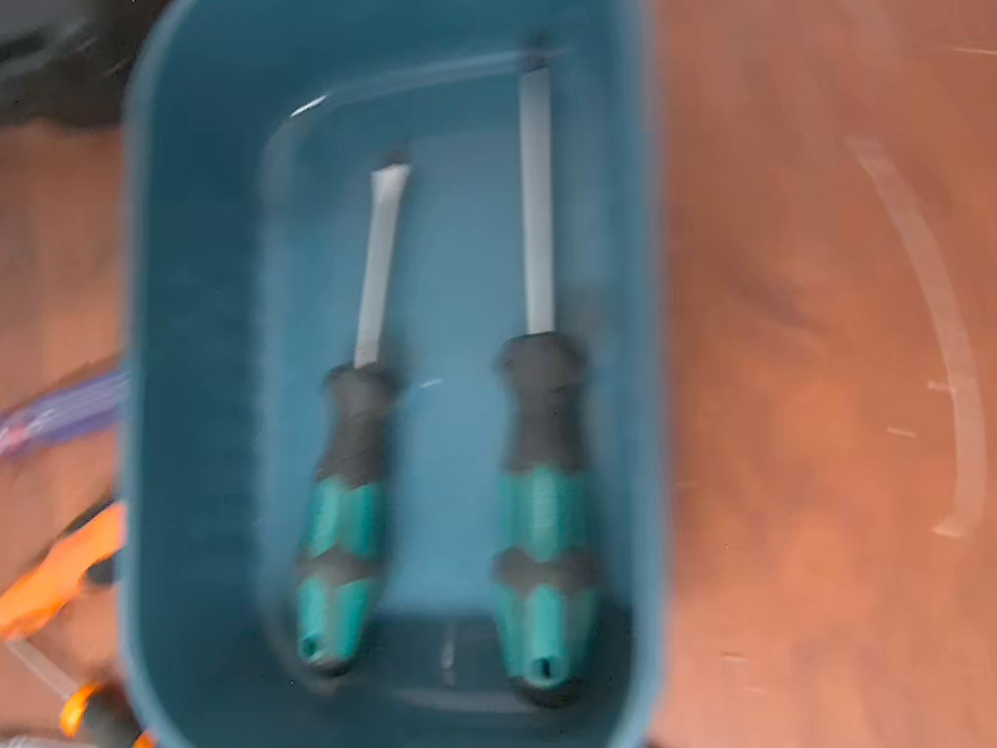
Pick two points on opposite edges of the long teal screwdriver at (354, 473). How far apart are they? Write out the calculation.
Actual size ≈ 17.3 cm
Opposite edges: (323, 671), (404, 157)
Size in the image = √((404 − 323)² + (671 − 157)²) = 520 px
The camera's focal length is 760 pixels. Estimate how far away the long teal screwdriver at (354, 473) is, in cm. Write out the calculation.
Depth = focal length × actual size ÷ size in the image = 760 × 17.3 ÷ 520 = 25.3 cm
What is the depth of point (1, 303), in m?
0.35
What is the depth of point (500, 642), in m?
0.26
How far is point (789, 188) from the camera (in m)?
0.24
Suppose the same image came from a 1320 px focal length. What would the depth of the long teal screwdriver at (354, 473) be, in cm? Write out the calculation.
Depth = focal length × actual size ÷ size in the image = 1320 × 17.3 ÷ 520 = 43.9 cm
